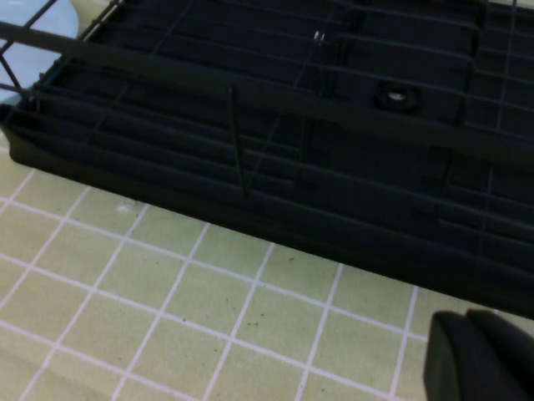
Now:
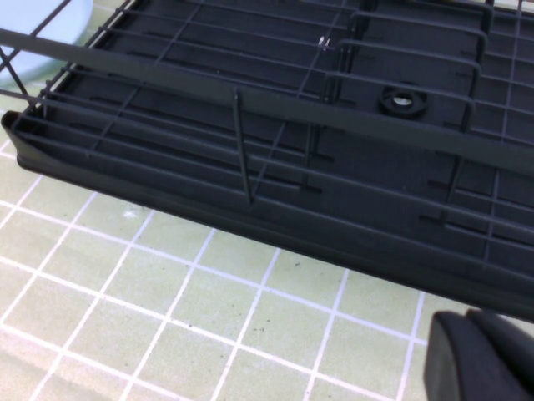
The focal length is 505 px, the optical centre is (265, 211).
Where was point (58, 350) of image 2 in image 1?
[51, 344]
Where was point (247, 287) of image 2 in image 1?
[241, 282]
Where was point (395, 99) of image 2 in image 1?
[390, 94]
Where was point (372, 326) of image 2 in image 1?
[366, 320]
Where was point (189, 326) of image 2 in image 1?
[183, 320]
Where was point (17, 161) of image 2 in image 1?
[9, 155]
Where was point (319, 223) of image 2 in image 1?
[313, 218]
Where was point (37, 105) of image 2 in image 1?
[30, 99]
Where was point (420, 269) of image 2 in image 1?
[413, 264]
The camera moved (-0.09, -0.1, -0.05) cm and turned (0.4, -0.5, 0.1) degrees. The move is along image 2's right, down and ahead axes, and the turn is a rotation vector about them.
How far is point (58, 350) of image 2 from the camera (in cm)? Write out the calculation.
Match in image 1: (51, 344)
Lens distortion: small
With the camera's turn undone = (51, 344) rotated by (-0.4, 0.5, -0.1) degrees = (56, 348)
Disparity in x = 56 - 58 = -2 px, too small to triangulate
Depth by eye ≈ 30.4 cm
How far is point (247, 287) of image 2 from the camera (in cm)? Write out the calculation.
Match in image 1: (241, 282)
Lens distortion: small
With the camera's turn undone = (241, 282) rotated by (-0.4, 0.5, -0.1) degrees = (246, 286)
Disparity in x = 246 - 247 = -1 px, too small to triangulate
Depth by eye ≈ 32.0 cm
